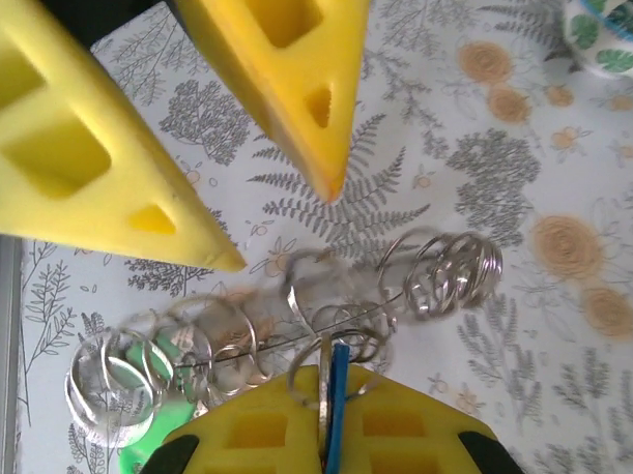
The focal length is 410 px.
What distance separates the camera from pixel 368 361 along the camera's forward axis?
210mm

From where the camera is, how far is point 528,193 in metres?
0.249

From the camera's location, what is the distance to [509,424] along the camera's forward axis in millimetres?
198

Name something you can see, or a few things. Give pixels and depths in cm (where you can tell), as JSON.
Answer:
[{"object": "table", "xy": [567, 141], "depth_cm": 26.5}, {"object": "blue-tagged key", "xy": [337, 368], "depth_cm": 7.3}, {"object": "keyring", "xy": [449, 269]}, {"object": "green-tagged key", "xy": [138, 457]}]

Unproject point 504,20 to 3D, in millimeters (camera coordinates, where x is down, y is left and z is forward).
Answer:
(-169, -146, 309)

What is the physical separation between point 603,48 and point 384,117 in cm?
14.2

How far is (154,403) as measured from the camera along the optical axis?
20.1 cm

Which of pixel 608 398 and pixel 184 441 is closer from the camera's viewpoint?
pixel 184 441

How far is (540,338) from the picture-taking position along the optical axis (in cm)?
21.5

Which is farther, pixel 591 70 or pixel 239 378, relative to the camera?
pixel 591 70

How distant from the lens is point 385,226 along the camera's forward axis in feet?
0.788

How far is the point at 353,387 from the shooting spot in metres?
0.081

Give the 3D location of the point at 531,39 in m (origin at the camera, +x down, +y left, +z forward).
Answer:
(-0.150, -0.164, 0.301)

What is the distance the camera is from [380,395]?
0.075m

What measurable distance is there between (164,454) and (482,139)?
0.263 metres

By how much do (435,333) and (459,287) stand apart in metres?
0.030

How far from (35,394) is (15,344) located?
36 millimetres

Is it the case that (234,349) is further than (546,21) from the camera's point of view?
No
